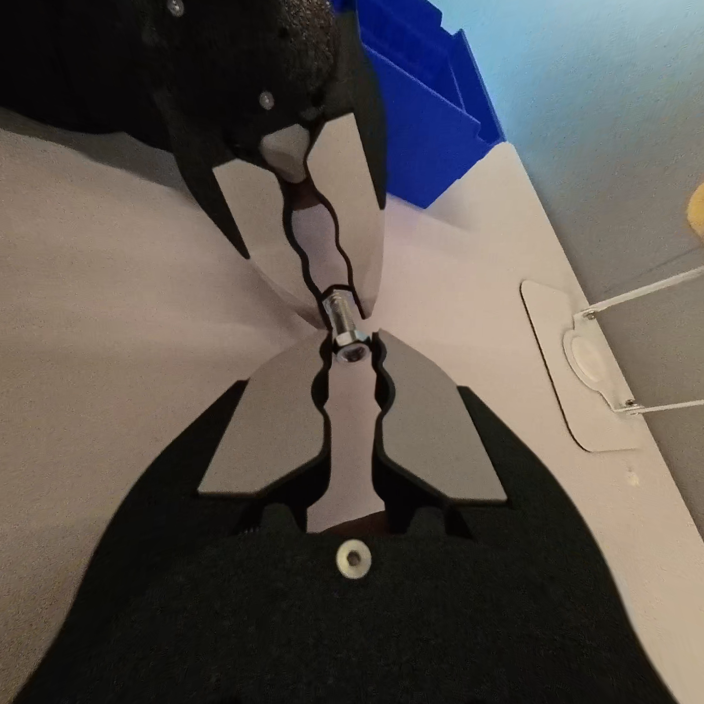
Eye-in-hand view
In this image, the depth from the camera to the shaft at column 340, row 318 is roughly 143 millimeters.
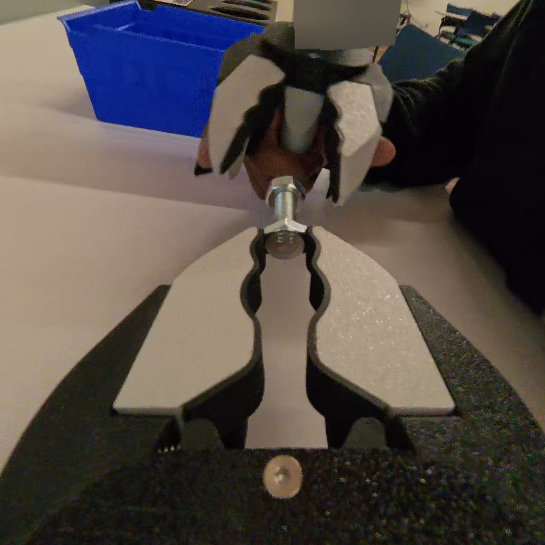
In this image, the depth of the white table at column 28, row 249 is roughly 235 millimeters.
